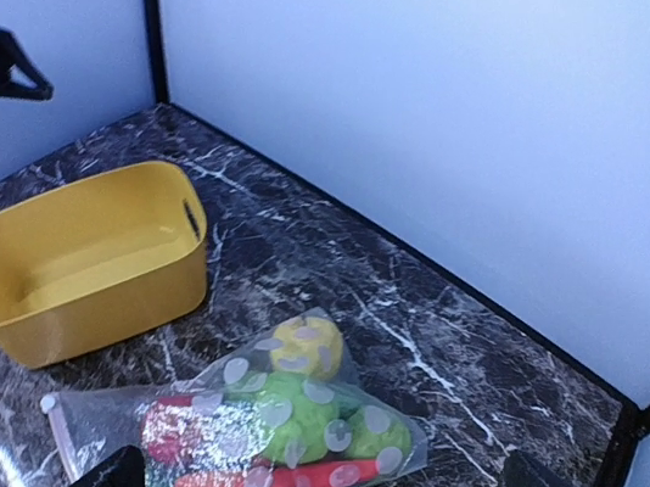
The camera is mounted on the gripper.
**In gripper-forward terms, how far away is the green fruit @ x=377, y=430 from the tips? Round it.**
around 18 centimeters

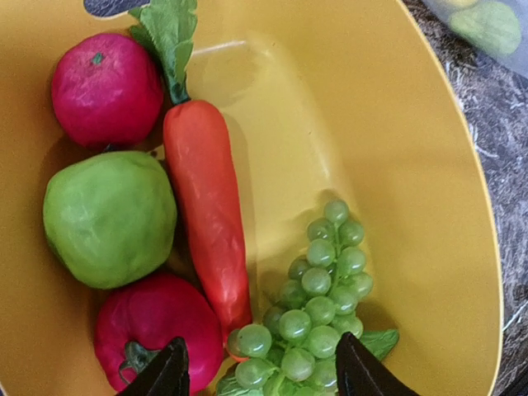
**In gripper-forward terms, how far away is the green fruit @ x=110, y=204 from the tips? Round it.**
around 4 centimeters

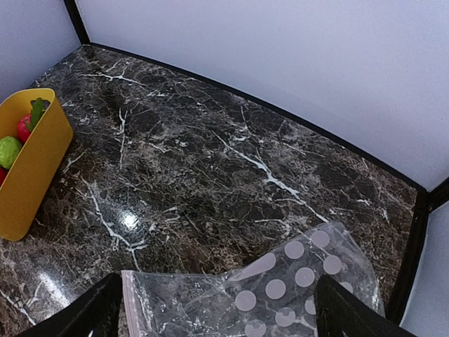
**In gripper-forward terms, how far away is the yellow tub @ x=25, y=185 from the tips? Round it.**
around 22 centimeters

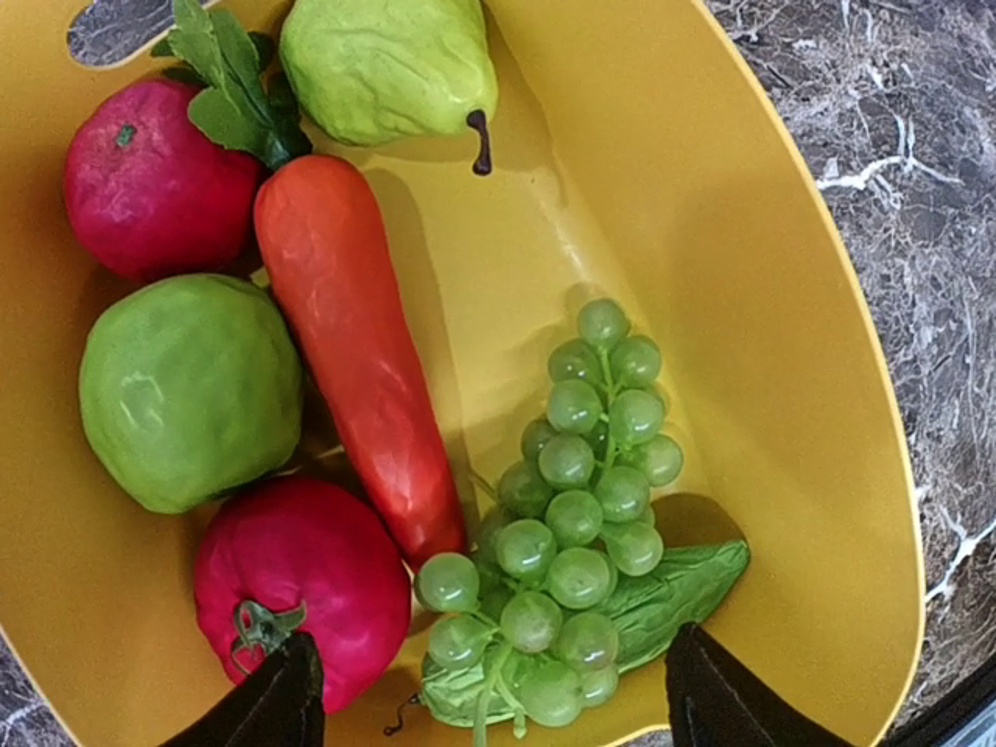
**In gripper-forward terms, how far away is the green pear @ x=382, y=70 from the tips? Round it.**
around 9 centimeters

